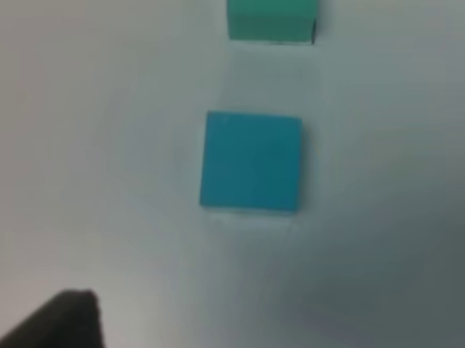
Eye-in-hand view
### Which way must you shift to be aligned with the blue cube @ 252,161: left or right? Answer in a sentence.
For alignment with the blue cube @ 252,161, the direction of travel is left.

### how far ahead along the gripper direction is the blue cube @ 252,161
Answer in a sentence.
Moving straight along its axis, the tool tip reaches the level of the blue cube @ 252,161 after 157 mm.

